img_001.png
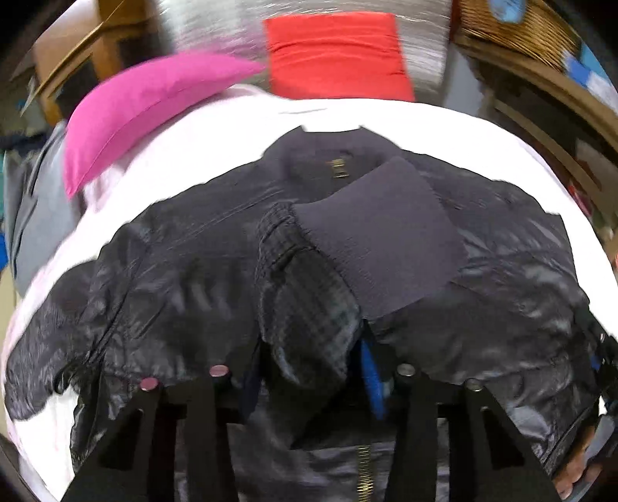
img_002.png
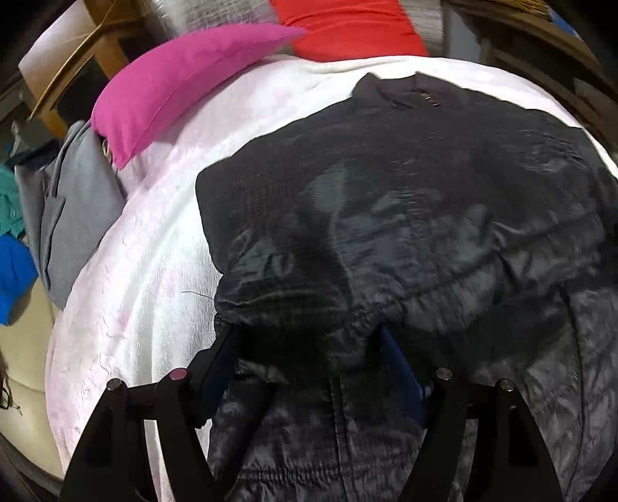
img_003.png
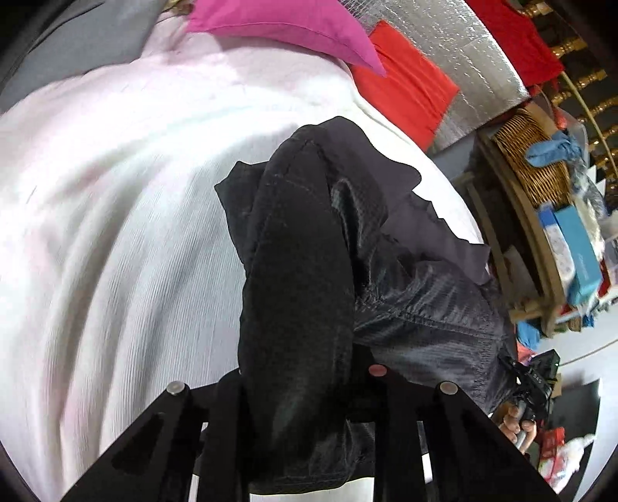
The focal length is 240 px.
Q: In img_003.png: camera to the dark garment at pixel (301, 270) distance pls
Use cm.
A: 9.0 cm
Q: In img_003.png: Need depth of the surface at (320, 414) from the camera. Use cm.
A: 6.7 cm
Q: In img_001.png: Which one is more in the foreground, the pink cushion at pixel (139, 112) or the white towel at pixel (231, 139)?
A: the pink cushion
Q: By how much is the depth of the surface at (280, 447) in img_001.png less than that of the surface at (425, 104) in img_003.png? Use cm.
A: 51.8 cm
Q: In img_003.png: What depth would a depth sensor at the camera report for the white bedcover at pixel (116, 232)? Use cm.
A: 10.9 cm
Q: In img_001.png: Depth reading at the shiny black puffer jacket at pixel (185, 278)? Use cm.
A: 17.6 cm
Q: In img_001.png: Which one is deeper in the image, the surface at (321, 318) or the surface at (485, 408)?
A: the surface at (321, 318)
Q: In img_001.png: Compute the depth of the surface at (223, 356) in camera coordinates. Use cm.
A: 14.1 cm
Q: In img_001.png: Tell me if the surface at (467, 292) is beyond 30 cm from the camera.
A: no
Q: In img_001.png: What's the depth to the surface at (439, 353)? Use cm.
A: 12.6 cm
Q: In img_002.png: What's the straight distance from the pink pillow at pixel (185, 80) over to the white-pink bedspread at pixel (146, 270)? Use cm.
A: 28.7 cm
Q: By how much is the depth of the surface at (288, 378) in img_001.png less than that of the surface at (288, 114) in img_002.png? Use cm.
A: 20.0 cm
